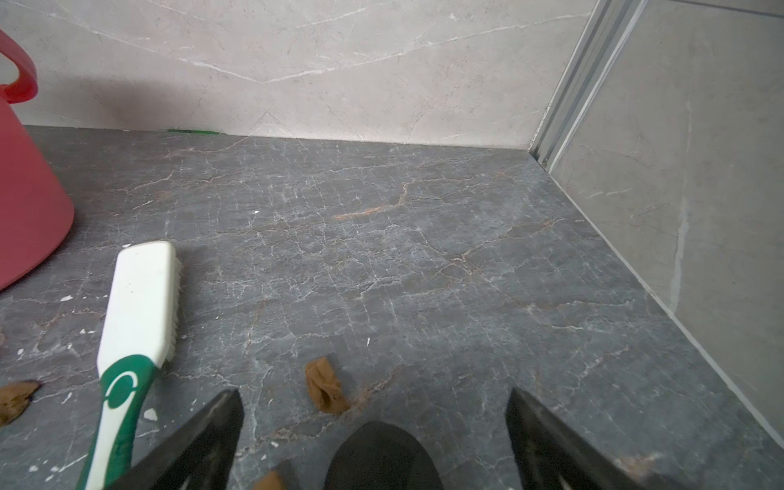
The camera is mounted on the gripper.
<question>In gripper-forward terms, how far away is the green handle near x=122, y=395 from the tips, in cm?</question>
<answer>3.3 centimeters</answer>
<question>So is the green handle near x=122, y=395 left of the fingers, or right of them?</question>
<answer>left</answer>
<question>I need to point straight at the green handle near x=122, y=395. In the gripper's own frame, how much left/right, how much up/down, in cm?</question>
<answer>left 13.6 centimeters and down 4.3 centimeters</answer>
